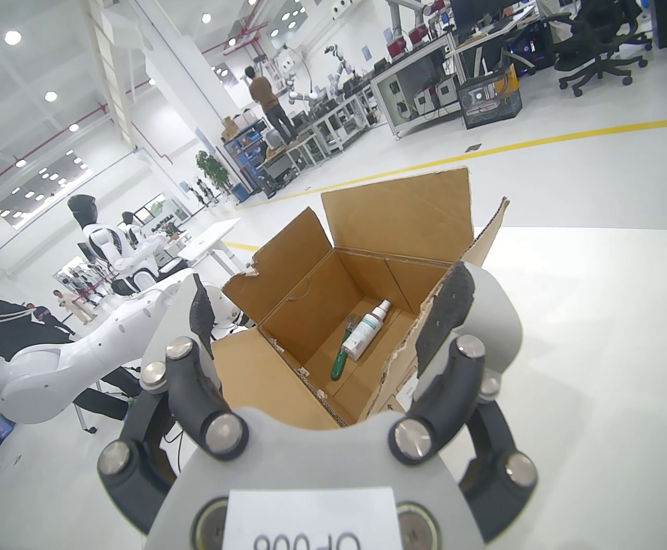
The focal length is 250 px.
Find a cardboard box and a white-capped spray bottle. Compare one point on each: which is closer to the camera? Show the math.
Cardboard box: pixel (399, 234), depth ≈ 37.2 cm
White-capped spray bottle: pixel (371, 323), depth ≈ 49.3 cm
Comparison: 37.2 < 49.3
Closer to the camera: cardboard box
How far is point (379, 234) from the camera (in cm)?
40.6
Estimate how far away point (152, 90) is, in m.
5.529
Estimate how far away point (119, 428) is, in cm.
195.7
